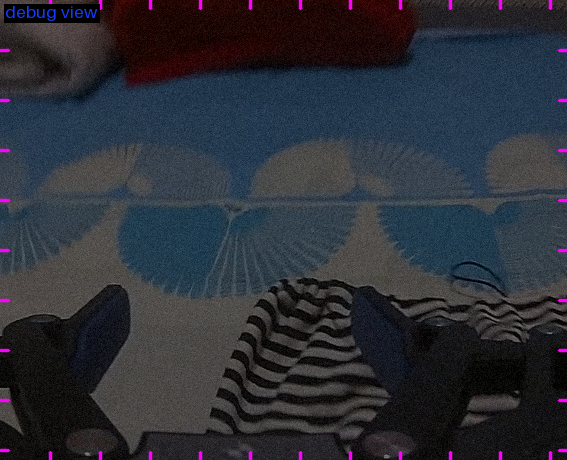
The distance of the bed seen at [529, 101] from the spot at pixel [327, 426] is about 27 inches.
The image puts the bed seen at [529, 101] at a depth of 31 inches.
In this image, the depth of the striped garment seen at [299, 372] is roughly 14 inches.
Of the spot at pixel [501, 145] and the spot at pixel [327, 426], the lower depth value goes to the spot at pixel [327, 426].
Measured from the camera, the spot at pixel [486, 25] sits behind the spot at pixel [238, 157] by 16 inches.
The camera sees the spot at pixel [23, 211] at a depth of 24 inches.
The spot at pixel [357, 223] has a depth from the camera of 22 inches.
